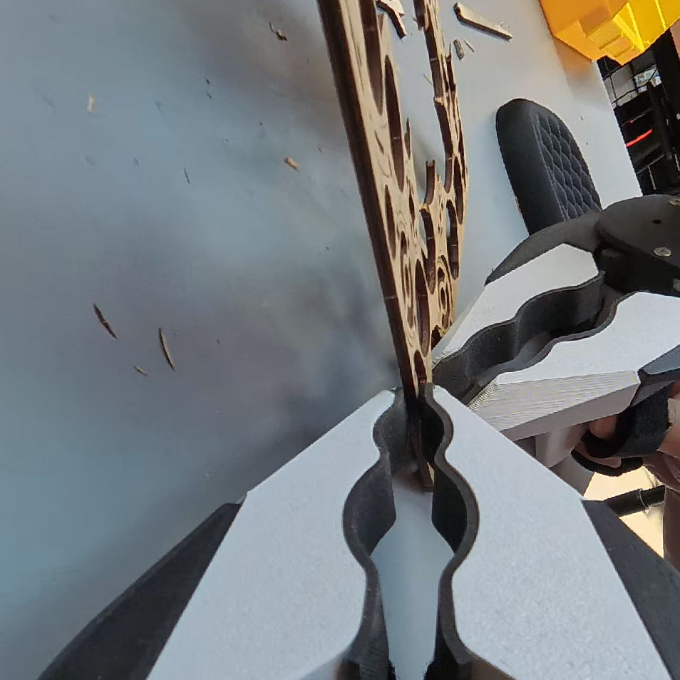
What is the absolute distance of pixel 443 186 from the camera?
219mm

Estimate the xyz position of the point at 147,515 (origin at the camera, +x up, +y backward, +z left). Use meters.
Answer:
(-0.034, -0.109, 0.035)

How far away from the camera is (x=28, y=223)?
11.8 cm

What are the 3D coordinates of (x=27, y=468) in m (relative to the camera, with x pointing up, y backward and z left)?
(-0.023, -0.098, 0.049)

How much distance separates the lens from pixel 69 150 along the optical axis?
0.13 m

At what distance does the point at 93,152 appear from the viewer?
0.13 meters

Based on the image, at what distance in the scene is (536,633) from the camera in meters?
0.06

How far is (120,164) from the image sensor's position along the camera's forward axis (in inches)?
5.44

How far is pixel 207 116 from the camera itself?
0.17 metres

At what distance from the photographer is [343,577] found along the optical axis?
77mm

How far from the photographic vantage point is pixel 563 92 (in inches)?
20.40
